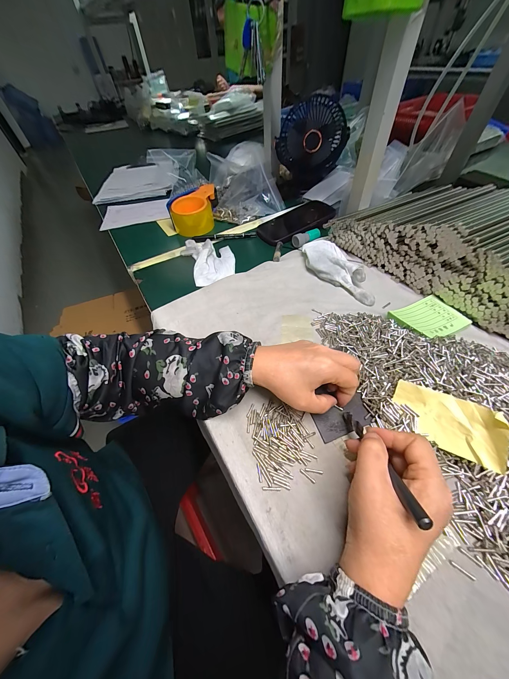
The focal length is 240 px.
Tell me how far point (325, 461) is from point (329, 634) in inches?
4.72

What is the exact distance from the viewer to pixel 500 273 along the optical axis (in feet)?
0.96

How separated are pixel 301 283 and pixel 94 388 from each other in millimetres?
341

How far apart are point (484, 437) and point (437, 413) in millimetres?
38

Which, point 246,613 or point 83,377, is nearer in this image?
point 83,377

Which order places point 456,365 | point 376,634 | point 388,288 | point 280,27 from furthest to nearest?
point 280,27
point 388,288
point 456,365
point 376,634

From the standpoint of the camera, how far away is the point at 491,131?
2.276 ft

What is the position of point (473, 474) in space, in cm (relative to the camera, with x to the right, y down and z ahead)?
(20.8, 12.7, 22.6)

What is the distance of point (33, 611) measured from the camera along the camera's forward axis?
0.527 ft

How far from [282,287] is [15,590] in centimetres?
41.9

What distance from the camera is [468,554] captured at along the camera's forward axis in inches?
7.73

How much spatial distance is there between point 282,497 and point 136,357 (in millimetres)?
212

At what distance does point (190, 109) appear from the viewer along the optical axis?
133.1cm

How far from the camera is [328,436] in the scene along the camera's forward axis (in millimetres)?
258

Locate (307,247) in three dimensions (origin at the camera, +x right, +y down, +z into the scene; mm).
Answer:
(101, -173, 449)

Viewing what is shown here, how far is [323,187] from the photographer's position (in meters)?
0.59

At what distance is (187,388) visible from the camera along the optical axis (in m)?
0.26

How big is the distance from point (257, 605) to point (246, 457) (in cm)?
21.6

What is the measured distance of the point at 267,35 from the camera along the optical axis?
434mm

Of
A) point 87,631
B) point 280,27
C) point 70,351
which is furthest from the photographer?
point 280,27

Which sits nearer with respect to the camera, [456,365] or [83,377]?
[83,377]

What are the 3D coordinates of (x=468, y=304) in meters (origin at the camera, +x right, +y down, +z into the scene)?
(0.300, -0.049, 0.335)
